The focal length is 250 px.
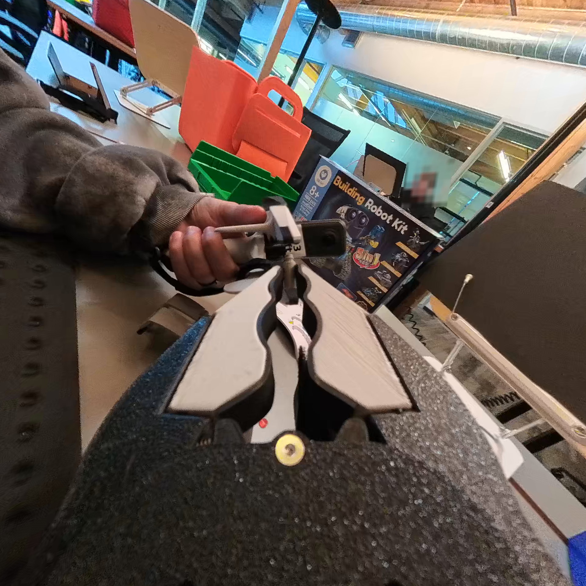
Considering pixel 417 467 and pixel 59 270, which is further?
pixel 59 270

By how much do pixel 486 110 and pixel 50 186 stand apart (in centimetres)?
460.2

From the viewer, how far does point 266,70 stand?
14.568 ft

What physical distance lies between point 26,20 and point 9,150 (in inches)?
127.69

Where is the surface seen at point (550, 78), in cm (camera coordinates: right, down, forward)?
(285.3, -237.3, 272.4)

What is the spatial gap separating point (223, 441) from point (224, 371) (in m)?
0.021

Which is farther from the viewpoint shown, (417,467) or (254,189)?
(254,189)

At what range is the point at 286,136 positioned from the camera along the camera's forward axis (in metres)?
0.754

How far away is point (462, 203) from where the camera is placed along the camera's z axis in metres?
4.238

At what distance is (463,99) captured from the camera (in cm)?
334.3

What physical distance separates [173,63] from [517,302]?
4.233ft

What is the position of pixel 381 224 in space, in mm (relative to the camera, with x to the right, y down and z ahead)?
(179, -139, 498)

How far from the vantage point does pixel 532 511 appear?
35.3 centimetres

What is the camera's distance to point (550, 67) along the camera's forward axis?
2.725 m

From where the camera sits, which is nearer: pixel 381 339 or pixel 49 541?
pixel 49 541

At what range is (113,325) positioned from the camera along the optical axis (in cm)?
23.7

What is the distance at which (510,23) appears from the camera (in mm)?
2405
